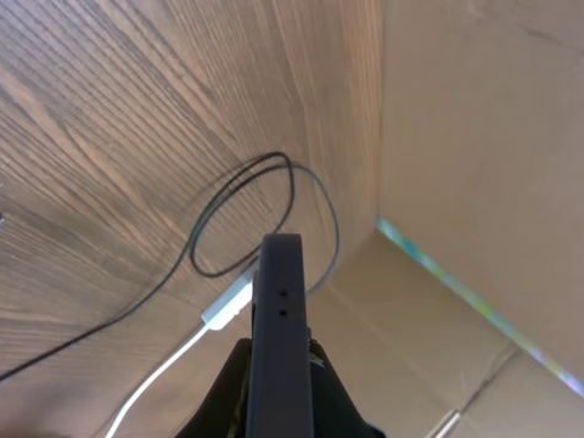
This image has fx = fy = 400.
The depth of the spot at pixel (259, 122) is 46.6 cm.
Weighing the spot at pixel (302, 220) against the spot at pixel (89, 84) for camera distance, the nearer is the spot at pixel (89, 84).
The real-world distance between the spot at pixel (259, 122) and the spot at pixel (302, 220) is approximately 28.8 cm.
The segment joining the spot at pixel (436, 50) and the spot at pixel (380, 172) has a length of 37.3 cm.
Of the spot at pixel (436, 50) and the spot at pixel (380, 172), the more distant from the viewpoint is the spot at pixel (380, 172).
